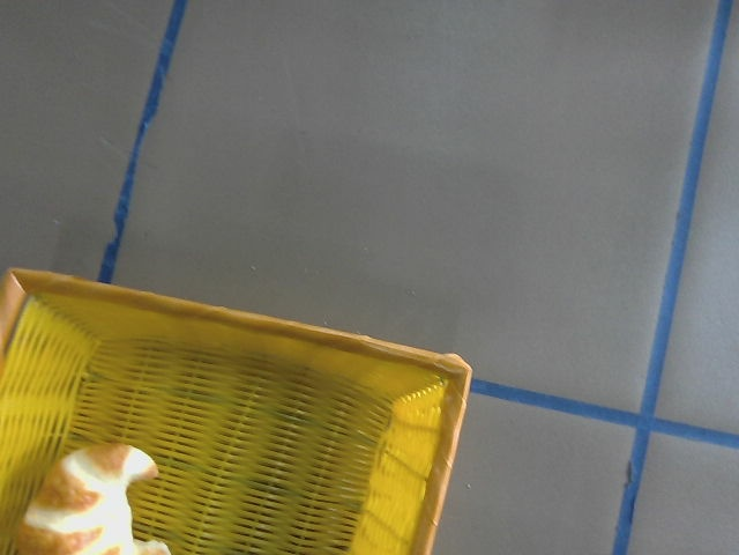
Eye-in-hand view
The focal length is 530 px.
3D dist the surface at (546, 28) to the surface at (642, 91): 3.4 inches
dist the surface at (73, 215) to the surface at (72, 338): 3.8 inches
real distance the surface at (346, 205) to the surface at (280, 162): 2.3 inches
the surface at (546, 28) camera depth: 15.9 inches
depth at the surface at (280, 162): 15.7 inches
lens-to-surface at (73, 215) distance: 15.5 inches
